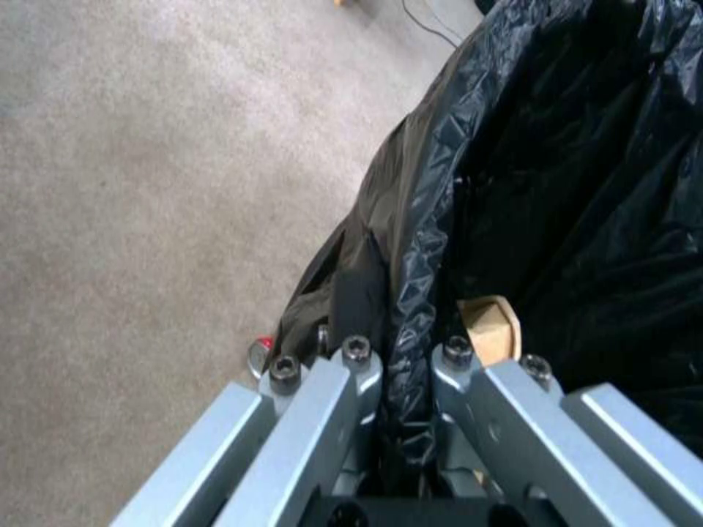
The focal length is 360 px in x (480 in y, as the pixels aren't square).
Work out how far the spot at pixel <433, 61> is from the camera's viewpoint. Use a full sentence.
In camera coordinates, the spot at pixel <433, 61> has a depth of 180.5 centimetres.

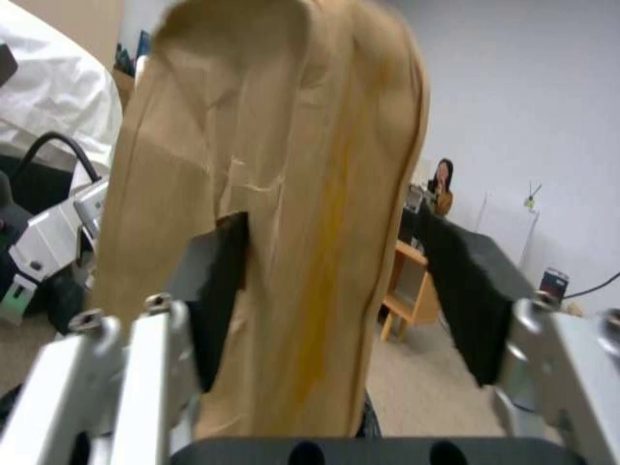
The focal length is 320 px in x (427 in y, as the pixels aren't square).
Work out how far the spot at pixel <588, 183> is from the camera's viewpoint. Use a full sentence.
In camera coordinates, the spot at pixel <588, 183> has a depth of 322.0 centimetres.

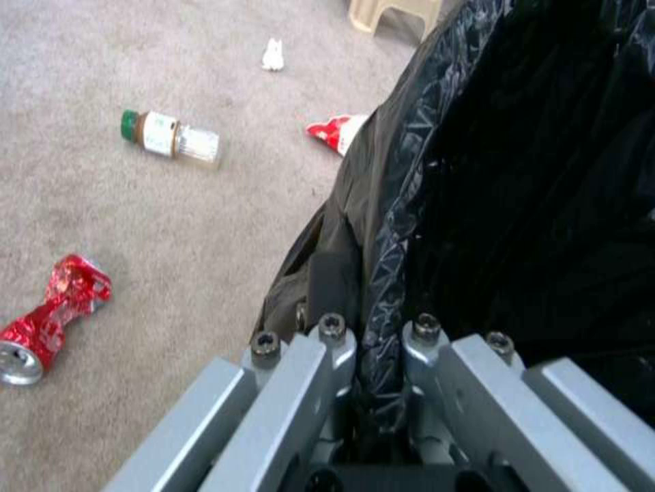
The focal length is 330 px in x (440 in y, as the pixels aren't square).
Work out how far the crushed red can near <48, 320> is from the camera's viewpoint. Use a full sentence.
In camera coordinates, the crushed red can near <48, 320> has a depth of 37.9 centimetres.

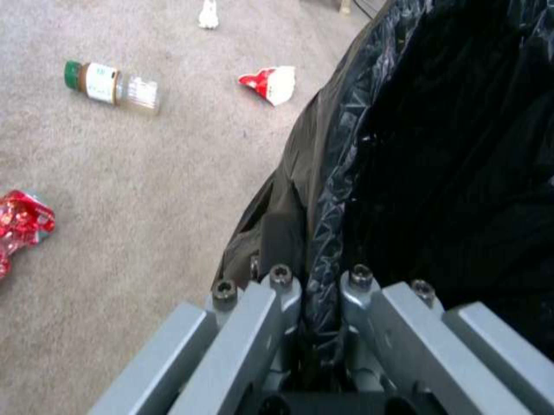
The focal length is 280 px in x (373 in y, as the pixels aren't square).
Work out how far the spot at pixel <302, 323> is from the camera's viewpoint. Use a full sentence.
In camera coordinates, the spot at pixel <302, 323> has a depth of 10.0 centimetres.

